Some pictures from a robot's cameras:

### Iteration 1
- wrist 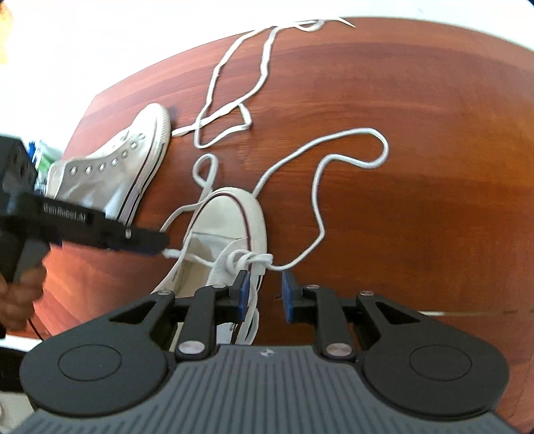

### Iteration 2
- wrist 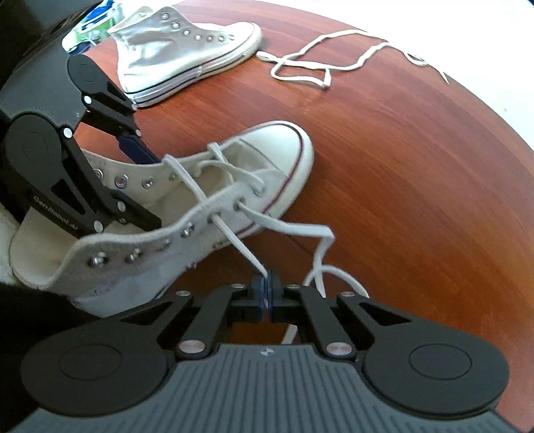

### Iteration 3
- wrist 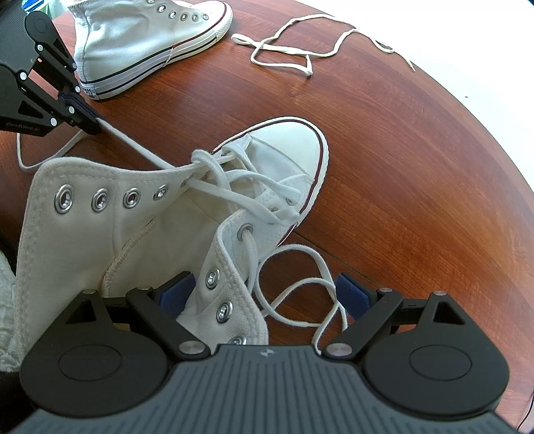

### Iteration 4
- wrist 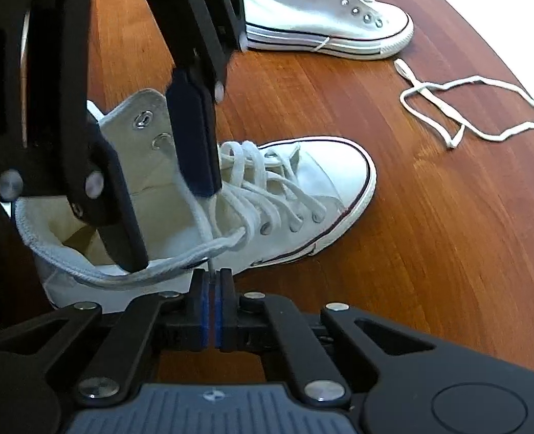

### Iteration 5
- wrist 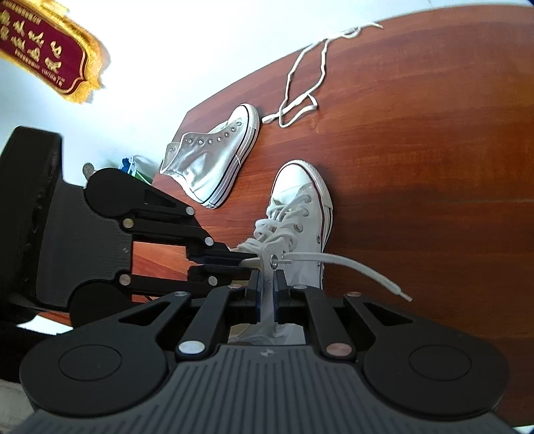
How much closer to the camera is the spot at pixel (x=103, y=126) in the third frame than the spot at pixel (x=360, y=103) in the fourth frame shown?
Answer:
17.1 centimeters
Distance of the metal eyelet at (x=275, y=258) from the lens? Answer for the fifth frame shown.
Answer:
~21.8 centimeters
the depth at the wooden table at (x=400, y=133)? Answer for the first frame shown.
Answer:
~24.0 centimeters
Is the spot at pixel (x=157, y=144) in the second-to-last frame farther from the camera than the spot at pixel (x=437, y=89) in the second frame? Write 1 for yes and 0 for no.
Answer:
0
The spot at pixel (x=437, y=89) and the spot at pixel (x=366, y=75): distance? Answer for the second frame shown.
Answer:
~14.2 centimeters
